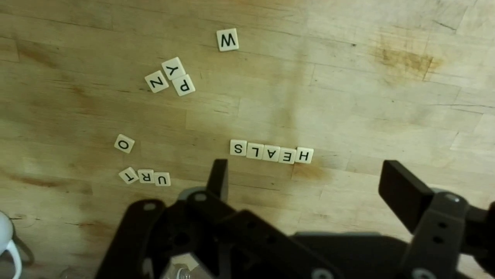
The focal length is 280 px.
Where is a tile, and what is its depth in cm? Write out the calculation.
Pixel: (157, 82)
Edges: (152, 73), (161, 89)
Size in pixels = sqrt((161 - 152)**2 + (89 - 73)**2) = 18 px
Actual size ~ 1.8 cm
Distance = focal length * actual size / size in pixels = 280 * 1.8 / 18 = 28.0 cm
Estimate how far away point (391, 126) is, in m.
0.306
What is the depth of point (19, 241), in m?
0.413
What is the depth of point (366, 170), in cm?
33.3
